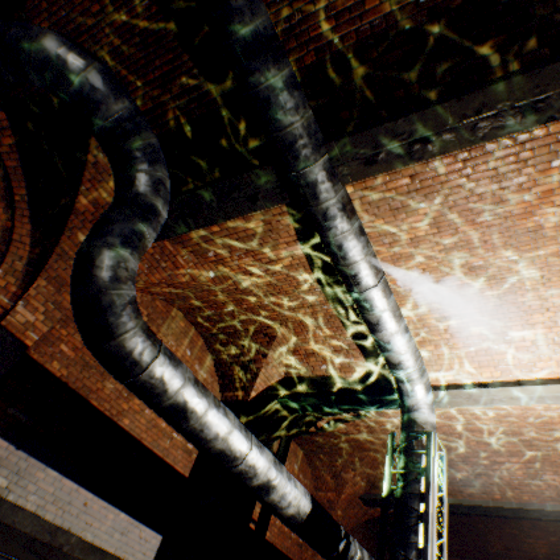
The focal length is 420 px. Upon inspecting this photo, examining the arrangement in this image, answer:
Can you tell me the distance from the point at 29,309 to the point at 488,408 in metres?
7.95

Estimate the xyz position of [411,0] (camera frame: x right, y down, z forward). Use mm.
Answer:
(1271, -2666, 4044)

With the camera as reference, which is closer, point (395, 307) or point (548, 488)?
point (395, 307)

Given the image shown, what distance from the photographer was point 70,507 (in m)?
6.23

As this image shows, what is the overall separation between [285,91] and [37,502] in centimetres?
618

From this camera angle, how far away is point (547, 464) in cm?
892

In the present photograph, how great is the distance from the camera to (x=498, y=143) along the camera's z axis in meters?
4.50

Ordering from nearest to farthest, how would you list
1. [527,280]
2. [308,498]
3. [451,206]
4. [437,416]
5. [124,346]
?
[124,346], [451,206], [527,280], [308,498], [437,416]

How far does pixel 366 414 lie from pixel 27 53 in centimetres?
837

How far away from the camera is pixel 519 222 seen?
533cm

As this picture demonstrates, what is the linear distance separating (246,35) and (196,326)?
19.9 ft

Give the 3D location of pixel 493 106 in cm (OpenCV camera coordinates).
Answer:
(213, -172, 412)

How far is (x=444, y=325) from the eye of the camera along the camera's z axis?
691 centimetres

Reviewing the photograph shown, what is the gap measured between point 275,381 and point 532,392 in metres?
4.86

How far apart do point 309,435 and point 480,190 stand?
8047 millimetres

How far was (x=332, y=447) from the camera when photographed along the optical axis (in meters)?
11.2

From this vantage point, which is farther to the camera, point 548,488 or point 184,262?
point 548,488

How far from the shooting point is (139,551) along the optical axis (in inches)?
276

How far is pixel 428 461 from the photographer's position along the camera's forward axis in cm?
635

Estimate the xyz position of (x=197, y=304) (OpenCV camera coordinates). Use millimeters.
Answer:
(-1592, 499, 8405)

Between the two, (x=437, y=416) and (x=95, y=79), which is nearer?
(x=95, y=79)

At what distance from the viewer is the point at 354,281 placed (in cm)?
588

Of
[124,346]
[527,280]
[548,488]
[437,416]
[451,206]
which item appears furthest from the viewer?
[548,488]
